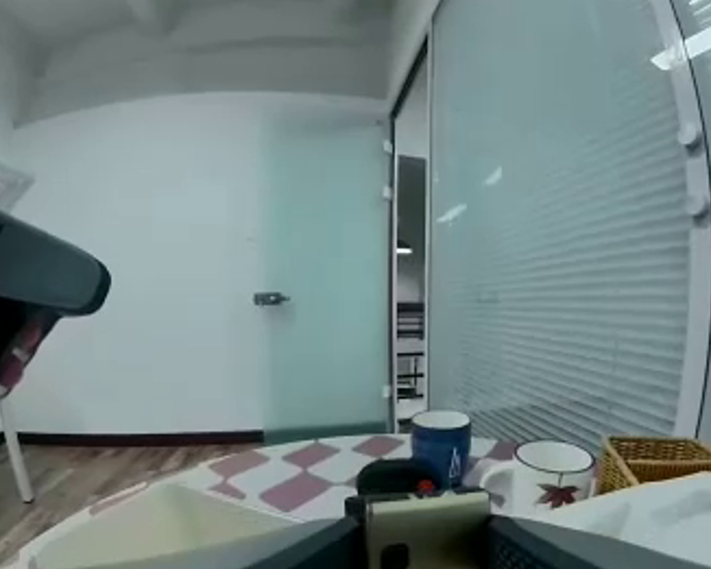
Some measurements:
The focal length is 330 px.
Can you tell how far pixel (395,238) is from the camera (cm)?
That's 241.4 centimetres.

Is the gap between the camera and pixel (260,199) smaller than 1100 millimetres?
No

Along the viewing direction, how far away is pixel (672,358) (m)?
0.306 metres, roughly.

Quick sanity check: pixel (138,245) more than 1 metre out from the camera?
Yes

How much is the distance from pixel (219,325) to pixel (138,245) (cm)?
Somewhere around 83.1 centimetres.

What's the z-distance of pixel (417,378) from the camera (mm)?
It's 2684 millimetres away.

